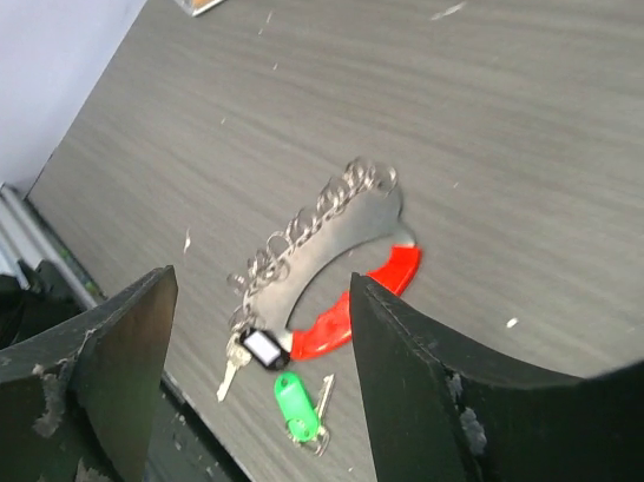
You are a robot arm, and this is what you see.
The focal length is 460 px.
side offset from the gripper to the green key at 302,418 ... right 2.6 cm
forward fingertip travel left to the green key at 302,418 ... 2.0 cm
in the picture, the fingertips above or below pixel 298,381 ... above
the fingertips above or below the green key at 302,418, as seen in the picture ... above
